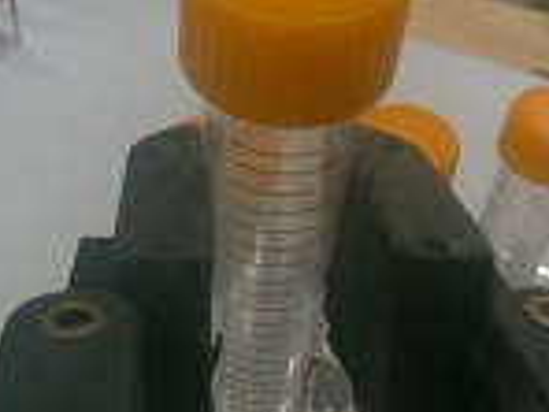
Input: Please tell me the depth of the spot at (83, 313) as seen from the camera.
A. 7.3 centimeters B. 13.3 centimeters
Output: A
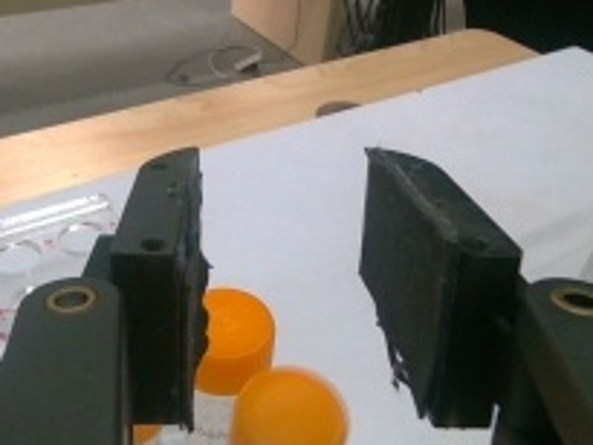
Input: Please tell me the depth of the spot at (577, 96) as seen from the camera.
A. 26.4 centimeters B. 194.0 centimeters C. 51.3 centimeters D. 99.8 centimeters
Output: C
